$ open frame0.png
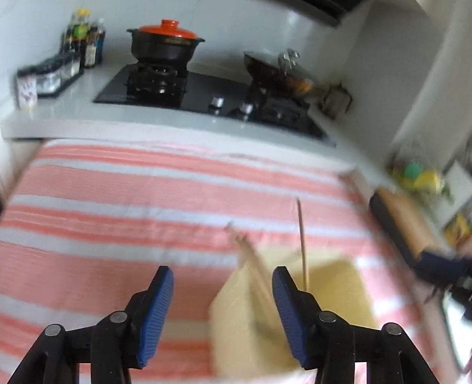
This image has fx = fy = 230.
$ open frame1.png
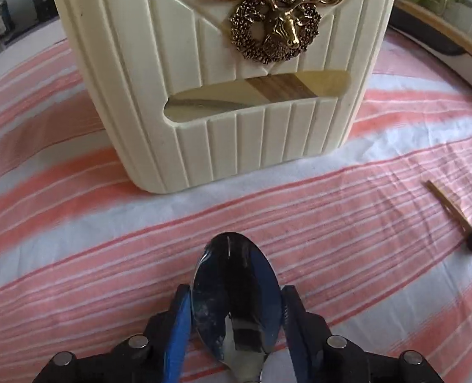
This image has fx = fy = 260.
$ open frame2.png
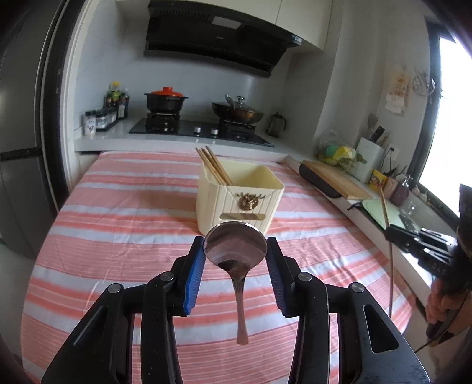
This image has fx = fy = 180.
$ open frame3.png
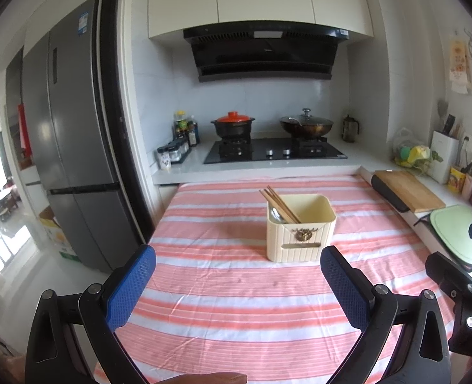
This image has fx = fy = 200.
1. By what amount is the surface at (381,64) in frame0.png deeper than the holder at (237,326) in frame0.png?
My estimate is 0.585 m.
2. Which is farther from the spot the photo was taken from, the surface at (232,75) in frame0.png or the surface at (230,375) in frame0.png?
The surface at (232,75) in frame0.png is deeper.
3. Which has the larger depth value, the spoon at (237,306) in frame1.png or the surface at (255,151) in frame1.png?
Probably the surface at (255,151) in frame1.png.
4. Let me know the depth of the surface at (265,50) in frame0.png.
Approximately 0.906 m.
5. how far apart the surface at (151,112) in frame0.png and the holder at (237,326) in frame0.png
I'd say 0.494 m.
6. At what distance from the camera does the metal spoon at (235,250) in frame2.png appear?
0.110 m.
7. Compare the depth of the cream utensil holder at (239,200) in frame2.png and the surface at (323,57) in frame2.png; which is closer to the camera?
The cream utensil holder at (239,200) in frame2.png is in front.
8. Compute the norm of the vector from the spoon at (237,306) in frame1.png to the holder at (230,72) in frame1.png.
roughly 0.096 m
